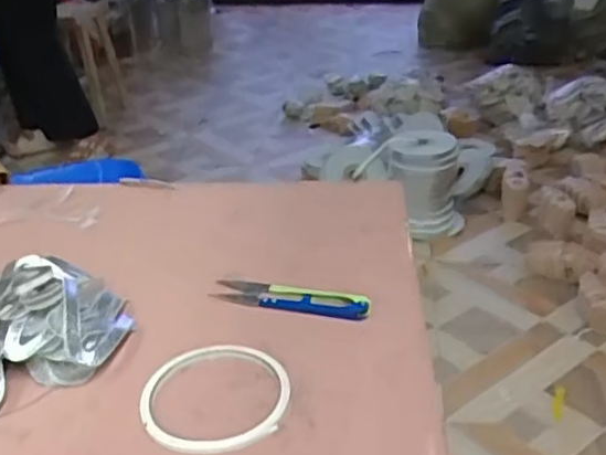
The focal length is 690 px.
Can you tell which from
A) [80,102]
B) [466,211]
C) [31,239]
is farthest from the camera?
[80,102]

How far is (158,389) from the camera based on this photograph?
42.3 cm

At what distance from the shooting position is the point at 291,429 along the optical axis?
0.40 meters

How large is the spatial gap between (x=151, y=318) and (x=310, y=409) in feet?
0.48

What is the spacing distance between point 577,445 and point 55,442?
3.826 ft

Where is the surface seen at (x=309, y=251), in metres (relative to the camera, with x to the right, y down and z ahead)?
(0.005, 0.019, 0.551)

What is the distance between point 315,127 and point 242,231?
2.20 metres

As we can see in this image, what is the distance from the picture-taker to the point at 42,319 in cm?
45.4

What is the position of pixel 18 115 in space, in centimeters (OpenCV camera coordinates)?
(-99.7, -39.2, 241.9)

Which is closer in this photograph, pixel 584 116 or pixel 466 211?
pixel 466 211

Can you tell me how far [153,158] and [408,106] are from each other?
1010mm

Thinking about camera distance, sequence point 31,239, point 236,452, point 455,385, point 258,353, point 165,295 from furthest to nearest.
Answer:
point 455,385 → point 31,239 → point 165,295 → point 258,353 → point 236,452

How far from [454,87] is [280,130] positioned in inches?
30.03

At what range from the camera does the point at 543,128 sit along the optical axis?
8.479 ft

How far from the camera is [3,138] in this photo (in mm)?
2433

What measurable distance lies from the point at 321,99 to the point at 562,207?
1156mm

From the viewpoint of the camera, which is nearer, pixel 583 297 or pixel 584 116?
pixel 583 297

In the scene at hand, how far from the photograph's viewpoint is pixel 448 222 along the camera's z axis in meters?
1.99

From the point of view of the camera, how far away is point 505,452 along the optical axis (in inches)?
50.31

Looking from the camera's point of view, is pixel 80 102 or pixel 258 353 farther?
pixel 80 102

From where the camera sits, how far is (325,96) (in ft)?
9.38

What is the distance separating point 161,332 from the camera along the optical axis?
48.6cm

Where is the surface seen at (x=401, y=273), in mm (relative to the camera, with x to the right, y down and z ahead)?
(76, 35, 532)
